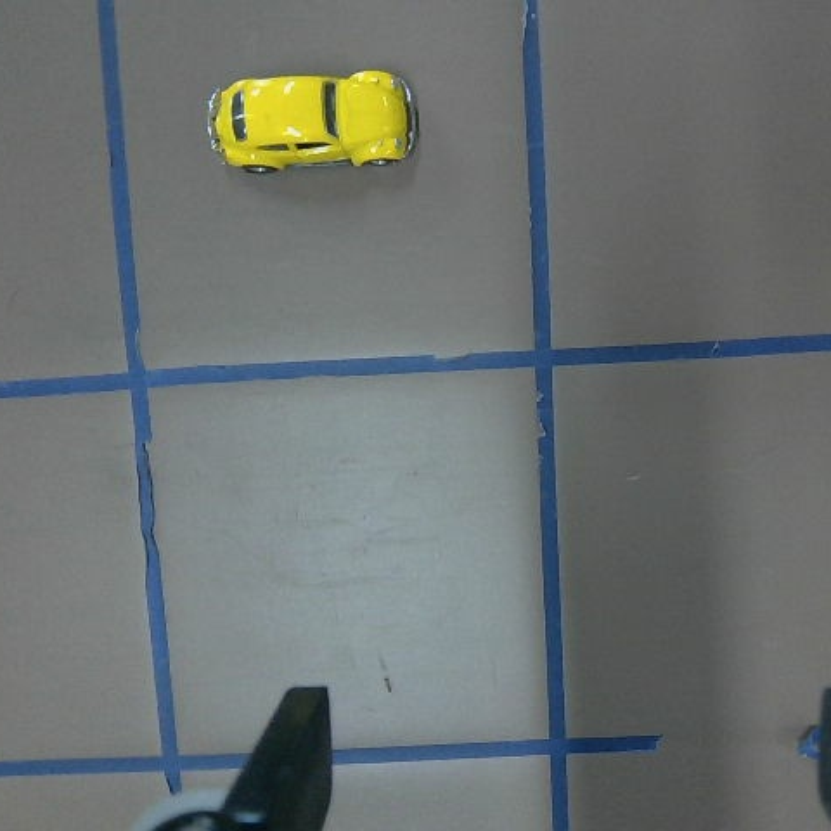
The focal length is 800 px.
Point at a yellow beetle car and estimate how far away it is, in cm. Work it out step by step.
Location: (269, 125)
Edges: (208, 129), (415, 114)
Span in the image = sqrt((415 - 208)^2 + (129 - 114)^2) = 208 px
Actual span: about 11.3 cm
Depth = focal length * actual span / span in the image = 800 * 11.3 / 208 = 43.5 cm
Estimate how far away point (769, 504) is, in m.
0.479
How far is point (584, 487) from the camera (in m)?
0.477
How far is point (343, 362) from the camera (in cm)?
46.9
